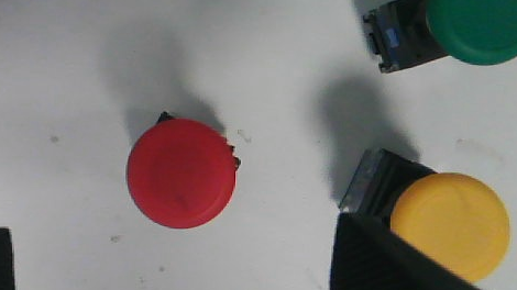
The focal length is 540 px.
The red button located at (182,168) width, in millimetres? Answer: 39 millimetres
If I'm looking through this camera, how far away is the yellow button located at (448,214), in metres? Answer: 0.183 metres
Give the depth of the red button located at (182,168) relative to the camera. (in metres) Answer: 0.193 metres
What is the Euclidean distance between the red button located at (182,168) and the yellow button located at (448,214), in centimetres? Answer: 9.1 centimetres
